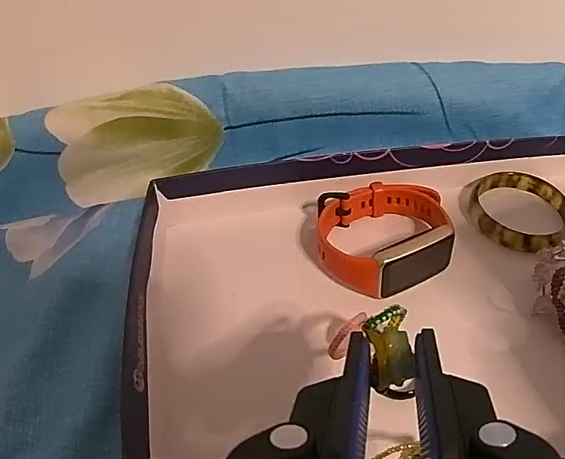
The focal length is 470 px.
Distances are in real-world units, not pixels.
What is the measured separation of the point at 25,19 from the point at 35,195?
12.2 centimetres

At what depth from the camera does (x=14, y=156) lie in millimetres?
296

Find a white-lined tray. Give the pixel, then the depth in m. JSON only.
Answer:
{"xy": [201, 284], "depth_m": 0.222}

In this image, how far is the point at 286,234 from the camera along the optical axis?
0.243 metres

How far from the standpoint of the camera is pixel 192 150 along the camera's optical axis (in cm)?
31.1

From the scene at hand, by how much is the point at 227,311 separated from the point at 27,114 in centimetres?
21.8

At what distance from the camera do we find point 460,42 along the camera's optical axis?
0.299 m

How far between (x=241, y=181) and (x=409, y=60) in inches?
6.10

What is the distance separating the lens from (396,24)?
290mm

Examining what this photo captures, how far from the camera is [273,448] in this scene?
0.261 ft

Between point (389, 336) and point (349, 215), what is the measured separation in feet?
0.423

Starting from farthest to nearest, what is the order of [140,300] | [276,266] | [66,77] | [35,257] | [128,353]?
[66,77] → [35,257] → [276,266] → [140,300] → [128,353]

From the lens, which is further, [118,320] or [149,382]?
[118,320]

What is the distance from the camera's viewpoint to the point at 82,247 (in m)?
0.249

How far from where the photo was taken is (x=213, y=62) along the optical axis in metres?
0.298

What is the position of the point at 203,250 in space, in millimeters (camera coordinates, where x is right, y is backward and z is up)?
(-41, -239, -10)

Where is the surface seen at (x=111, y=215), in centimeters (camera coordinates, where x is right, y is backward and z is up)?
(-10.1, -26.3, 0.8)

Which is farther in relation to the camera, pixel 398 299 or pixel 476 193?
pixel 476 193
